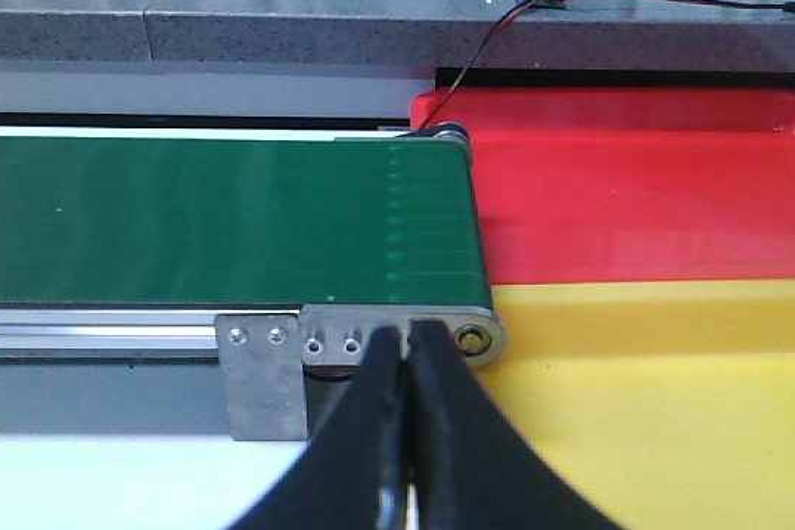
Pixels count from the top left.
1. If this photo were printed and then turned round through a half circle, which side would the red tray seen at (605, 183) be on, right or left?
Left
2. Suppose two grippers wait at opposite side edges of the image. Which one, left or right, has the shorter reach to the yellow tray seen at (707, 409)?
Right
